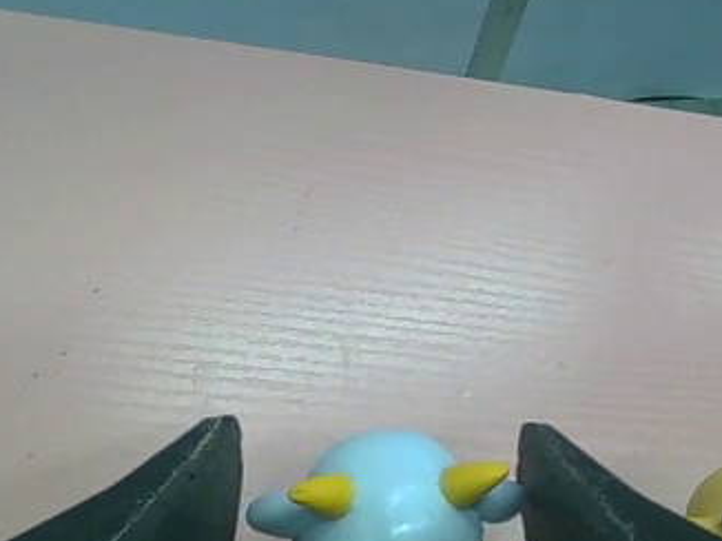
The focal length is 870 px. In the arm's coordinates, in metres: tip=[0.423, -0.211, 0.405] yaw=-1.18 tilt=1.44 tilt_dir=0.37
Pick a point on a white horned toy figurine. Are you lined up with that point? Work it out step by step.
White horned toy figurine: at (382, 526)
Where the gripper would land if lowered straight down: (377, 439)
Offset right in the picture ~ -0.001 m
Offset up in the picture ~ -0.020 m
Picture right, in the arm's axes = (cos(yaw), sin(yaw)) = (cos(-1.18), sin(-1.18)) = (0.381, -0.925)
Picture up, in the arm's axes = (-sin(yaw), cos(yaw)) = (0.925, 0.381)
Move = offset right * picture right + offset up * picture up = -0.001 * (0.381, -0.925) + (-0.020) * (0.925, 0.381) = (-0.019, -0.007) m
Goal = tip + move = (0.423, -0.211) + (-0.019, -0.007) = (0.404, -0.218) m
Distance to move = sqrt((-0.019)**2 + (-0.007)**2) = 0.02025 m
Lined up (within 0.02 m)? 0.02025 >= 0.02, so no
